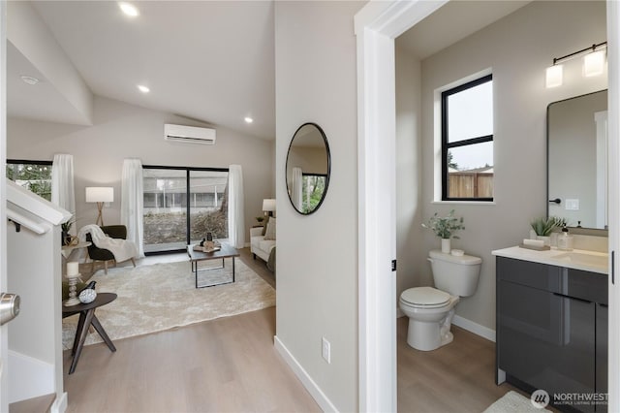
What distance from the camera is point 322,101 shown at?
1607 mm

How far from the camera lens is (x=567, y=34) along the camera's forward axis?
1801 mm

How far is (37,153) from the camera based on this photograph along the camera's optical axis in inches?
191

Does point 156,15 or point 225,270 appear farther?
point 225,270

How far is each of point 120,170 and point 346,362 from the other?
229 inches

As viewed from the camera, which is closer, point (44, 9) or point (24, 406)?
point (24, 406)

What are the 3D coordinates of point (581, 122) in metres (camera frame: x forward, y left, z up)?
(1.75, -1.74, 0.54)

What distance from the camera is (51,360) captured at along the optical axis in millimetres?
1522

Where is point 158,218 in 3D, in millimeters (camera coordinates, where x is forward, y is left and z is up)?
(5926, 3288, -263)

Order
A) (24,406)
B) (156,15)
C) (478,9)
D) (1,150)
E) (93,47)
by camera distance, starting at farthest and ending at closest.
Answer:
(93,47) > (156,15) > (478,9) > (24,406) > (1,150)

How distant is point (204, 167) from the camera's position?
244 inches

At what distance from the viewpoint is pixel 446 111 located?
107 inches

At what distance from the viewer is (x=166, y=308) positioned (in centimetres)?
302

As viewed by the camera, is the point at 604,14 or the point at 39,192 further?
the point at 39,192

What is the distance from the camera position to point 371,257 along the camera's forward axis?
4.10 feet

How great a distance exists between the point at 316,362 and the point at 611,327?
1.42m

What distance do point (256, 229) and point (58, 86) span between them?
3.57 m

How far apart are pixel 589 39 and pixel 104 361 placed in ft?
13.2

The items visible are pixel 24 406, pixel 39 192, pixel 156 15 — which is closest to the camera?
pixel 24 406

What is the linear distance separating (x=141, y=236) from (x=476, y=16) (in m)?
6.21

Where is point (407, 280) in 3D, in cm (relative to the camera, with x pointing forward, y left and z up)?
(278, -99, -75)

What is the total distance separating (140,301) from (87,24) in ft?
10.3

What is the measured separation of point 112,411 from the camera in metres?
1.60
